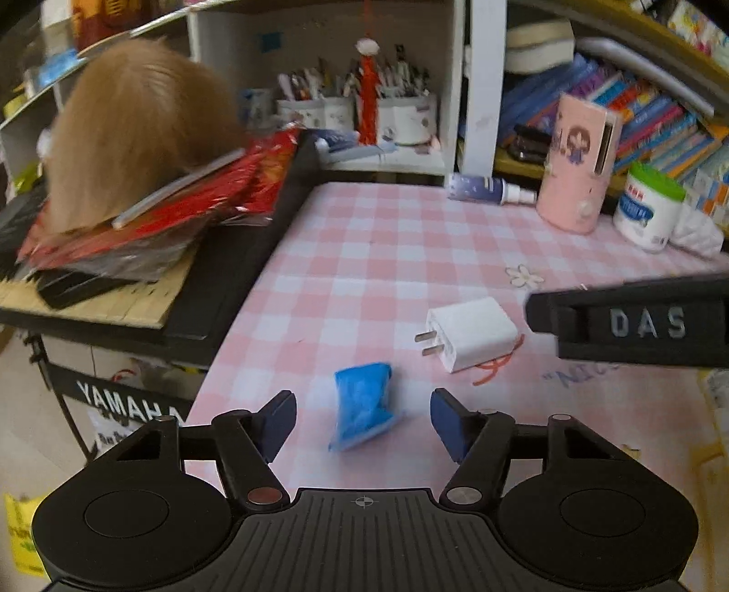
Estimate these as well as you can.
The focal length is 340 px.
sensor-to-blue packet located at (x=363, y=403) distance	18.7cm
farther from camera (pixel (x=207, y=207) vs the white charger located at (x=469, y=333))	pixel (x=207, y=207)
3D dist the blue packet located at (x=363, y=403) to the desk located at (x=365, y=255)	17.1cm
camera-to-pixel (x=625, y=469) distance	5.7cm
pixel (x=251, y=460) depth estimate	7.3cm
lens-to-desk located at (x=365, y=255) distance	32.0cm
